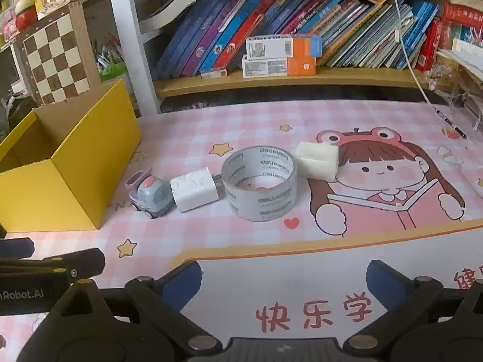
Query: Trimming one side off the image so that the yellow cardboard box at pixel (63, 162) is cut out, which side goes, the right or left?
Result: left
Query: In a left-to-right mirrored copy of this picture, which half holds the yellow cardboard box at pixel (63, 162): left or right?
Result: right
